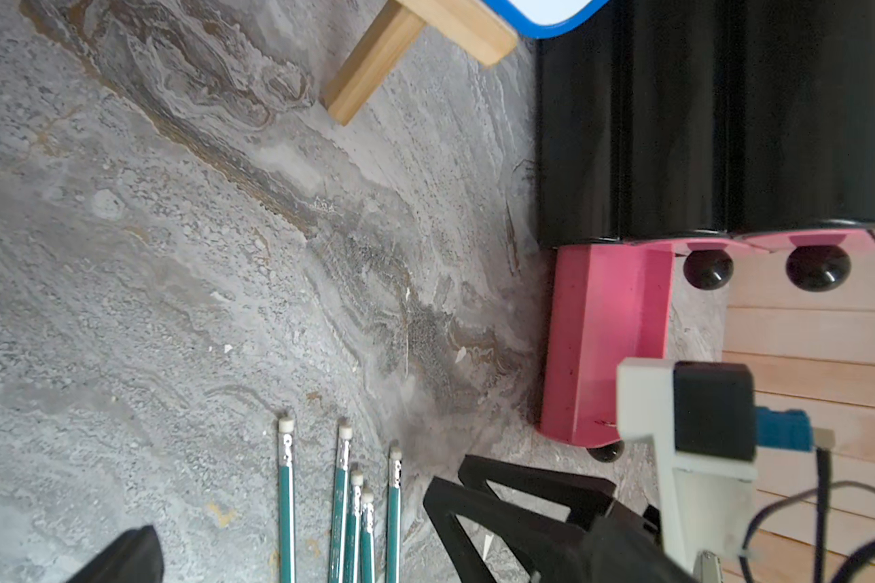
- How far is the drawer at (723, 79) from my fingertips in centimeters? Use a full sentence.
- From the end effector fingertips to the drawer at (723, 79) it is 30.8 centimetres.
